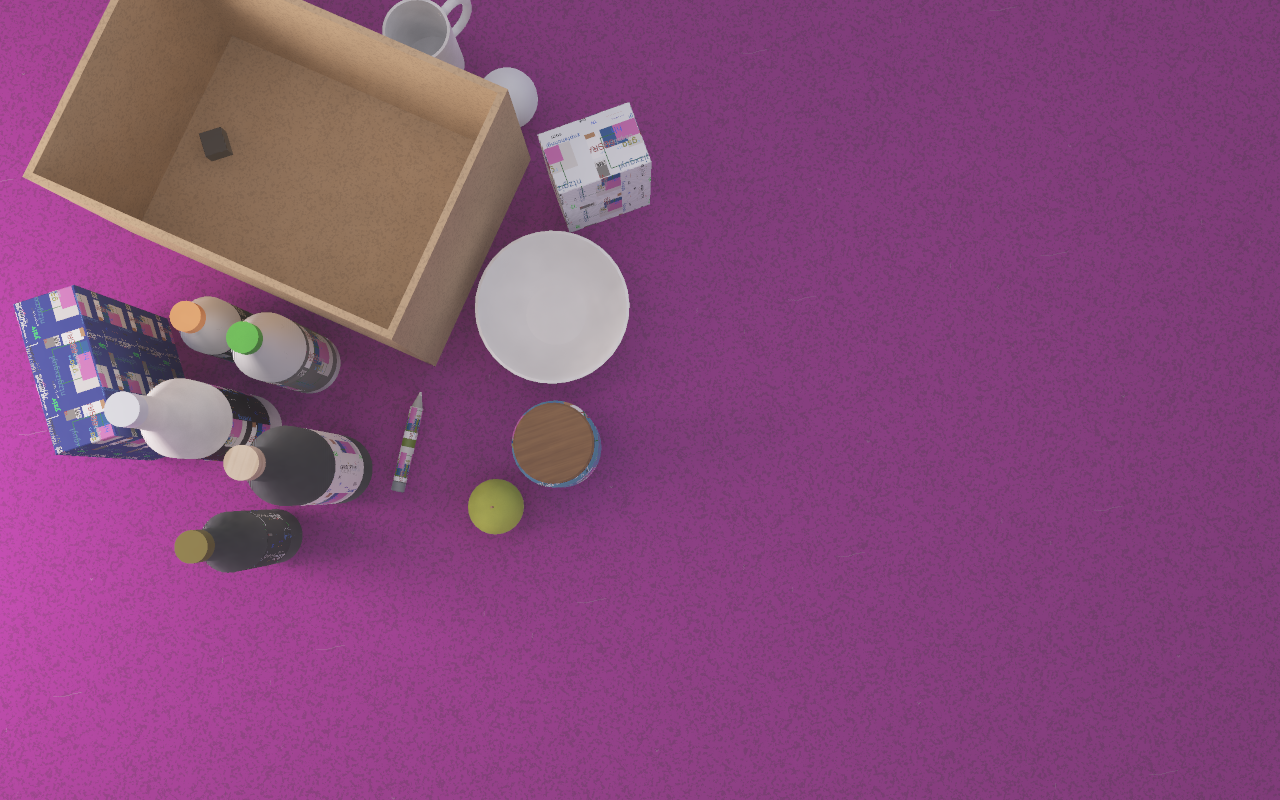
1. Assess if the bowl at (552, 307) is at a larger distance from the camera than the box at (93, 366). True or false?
true
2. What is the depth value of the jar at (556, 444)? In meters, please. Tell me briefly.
Around 1.11 m.
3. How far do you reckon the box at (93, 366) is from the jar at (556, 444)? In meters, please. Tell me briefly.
That's roughly 0.44 m.
